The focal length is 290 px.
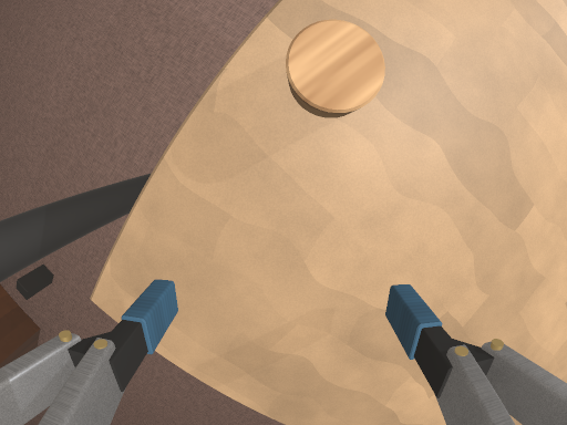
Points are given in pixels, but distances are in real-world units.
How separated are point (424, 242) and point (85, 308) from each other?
1.526 meters

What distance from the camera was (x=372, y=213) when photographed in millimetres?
130

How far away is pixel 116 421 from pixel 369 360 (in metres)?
2.158

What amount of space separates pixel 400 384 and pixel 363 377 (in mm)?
28

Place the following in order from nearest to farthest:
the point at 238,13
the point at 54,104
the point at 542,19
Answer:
the point at 542,19 → the point at 238,13 → the point at 54,104

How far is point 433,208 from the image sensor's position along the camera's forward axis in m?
0.127

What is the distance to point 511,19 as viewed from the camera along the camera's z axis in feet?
0.326

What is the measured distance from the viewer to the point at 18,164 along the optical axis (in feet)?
3.287

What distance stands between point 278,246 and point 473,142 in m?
0.107

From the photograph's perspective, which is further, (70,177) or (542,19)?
(70,177)

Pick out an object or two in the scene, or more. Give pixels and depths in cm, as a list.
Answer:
- cylinder (333, 68): 9.1 cm

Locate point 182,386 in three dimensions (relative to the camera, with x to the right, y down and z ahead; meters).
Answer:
(-0.507, 0.873, 1.237)

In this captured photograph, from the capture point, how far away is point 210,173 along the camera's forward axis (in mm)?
129

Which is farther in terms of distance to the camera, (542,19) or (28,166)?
(28,166)

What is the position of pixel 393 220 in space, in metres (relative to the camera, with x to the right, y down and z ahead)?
(0.051, 0.004, 0.130)

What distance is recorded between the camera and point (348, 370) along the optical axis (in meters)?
0.153

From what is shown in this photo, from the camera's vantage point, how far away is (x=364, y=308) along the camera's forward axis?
0.465 ft

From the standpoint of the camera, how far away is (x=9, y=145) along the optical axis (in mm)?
981
